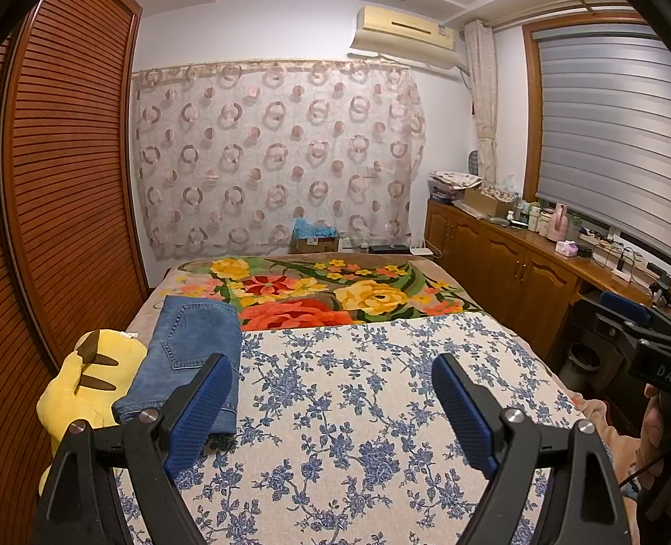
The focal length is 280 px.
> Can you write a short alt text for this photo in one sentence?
Two gripper fingers reach over a bed with floral covers, beside wooden cabinets and a window with a striped blind.
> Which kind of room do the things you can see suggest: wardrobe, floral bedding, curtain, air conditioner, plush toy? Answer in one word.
Bedroom
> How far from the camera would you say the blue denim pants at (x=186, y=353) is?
361 mm
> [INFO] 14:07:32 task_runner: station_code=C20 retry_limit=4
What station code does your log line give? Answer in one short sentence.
The station code is C20.
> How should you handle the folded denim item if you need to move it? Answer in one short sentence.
Grip several layers of the fabric together and lift slowly so it stays folded.
